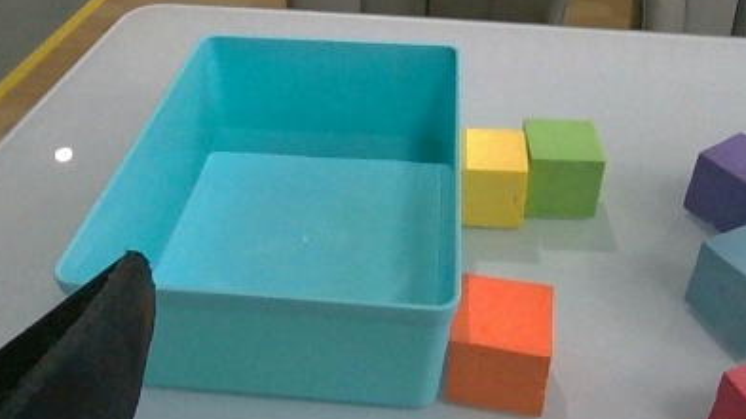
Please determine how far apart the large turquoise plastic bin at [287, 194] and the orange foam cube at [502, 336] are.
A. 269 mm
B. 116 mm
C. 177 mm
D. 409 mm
A
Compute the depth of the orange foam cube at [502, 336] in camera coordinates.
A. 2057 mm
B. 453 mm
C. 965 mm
B
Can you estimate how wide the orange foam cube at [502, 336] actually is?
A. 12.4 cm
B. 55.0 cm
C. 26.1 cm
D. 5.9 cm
D
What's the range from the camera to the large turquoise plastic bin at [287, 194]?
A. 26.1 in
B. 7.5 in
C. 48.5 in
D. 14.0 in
A
